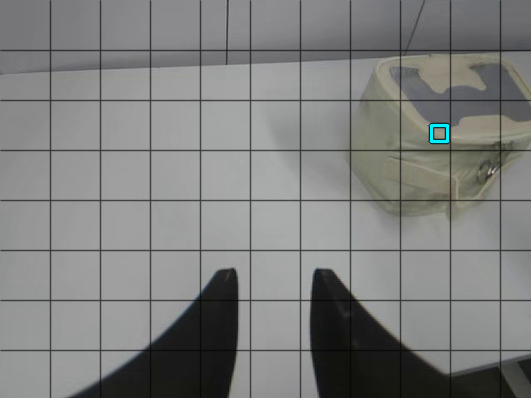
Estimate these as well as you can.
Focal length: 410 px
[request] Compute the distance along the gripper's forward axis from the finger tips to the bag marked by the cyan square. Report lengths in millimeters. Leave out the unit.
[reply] 284
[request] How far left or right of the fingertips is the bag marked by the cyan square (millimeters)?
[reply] right 160
